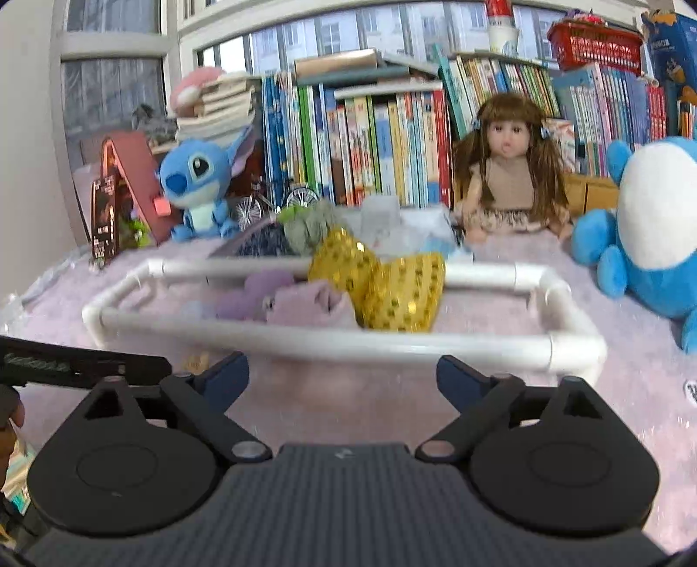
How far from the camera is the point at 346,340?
0.628 ft

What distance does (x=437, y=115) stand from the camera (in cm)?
50.9

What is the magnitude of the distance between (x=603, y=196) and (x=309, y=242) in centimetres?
53.0

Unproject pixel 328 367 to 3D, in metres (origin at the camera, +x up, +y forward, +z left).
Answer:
(-0.065, 0.229, 0.012)

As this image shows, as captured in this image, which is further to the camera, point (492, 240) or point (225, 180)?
point (225, 180)

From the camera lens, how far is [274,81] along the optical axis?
0.521 metres

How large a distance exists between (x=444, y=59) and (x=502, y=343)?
1.778 feet

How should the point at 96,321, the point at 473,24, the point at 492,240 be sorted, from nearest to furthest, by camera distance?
the point at 96,321 → the point at 492,240 → the point at 473,24

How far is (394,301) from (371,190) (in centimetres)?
43.1

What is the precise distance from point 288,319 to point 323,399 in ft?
0.191

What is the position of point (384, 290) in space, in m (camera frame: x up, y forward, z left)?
(-0.009, 0.234, -0.029)

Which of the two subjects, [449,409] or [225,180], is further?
[225,180]

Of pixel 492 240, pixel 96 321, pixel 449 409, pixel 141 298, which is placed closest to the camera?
pixel 449 409

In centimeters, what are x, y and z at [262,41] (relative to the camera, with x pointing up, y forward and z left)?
(70.9, 76.5, 24.7)

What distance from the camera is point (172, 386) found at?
0.078 m

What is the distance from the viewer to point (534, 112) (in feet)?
1.201

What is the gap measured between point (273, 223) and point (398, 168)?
11.84 inches

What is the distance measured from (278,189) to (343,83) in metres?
0.245

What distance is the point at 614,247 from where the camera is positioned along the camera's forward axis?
0.264 m

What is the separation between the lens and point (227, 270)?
1.056ft

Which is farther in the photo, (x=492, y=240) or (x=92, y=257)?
(x=92, y=257)

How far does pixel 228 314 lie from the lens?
25.8cm

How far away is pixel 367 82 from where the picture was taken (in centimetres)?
52.6
